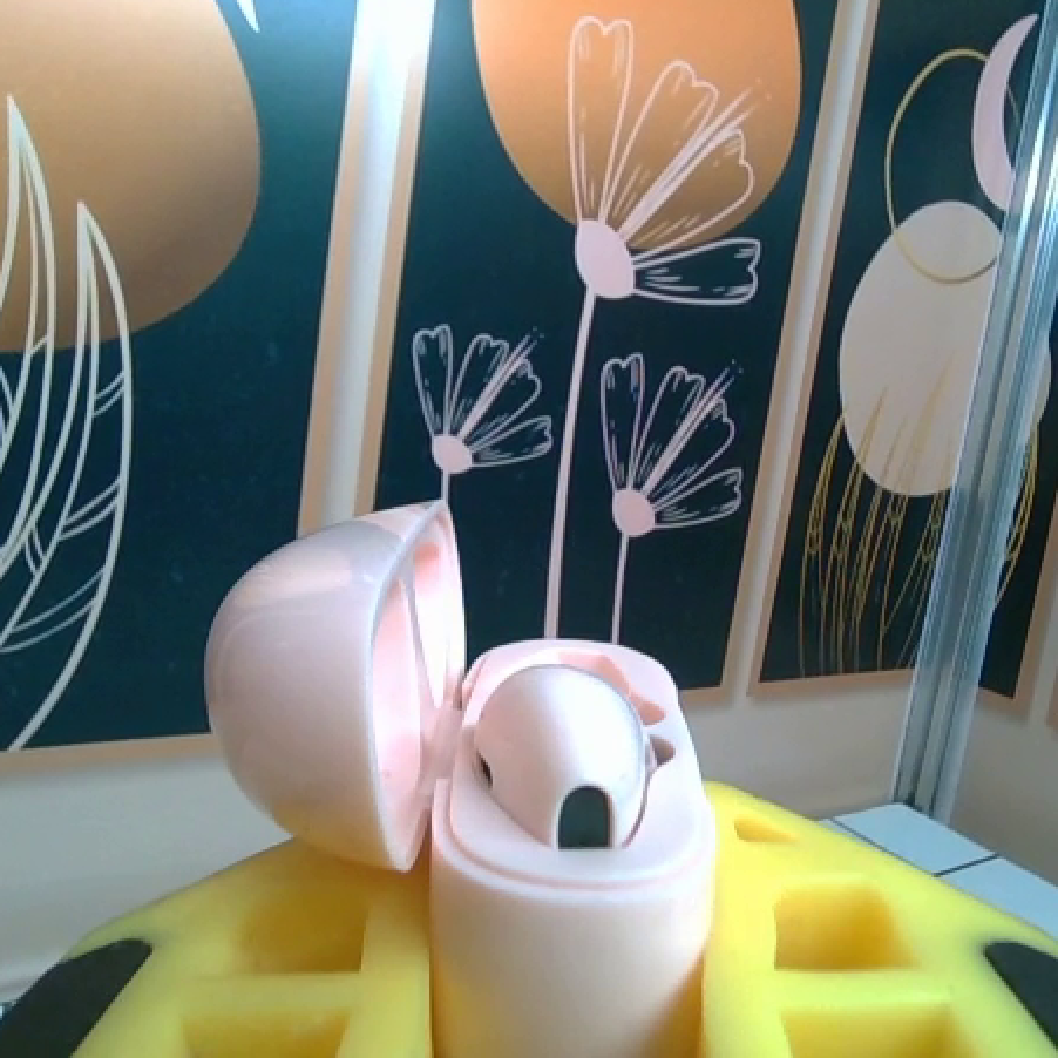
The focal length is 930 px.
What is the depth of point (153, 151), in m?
0.441
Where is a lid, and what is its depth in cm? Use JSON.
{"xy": [338, 646], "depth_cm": 6.2}
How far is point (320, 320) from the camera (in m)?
0.500
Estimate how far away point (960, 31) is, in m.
0.741
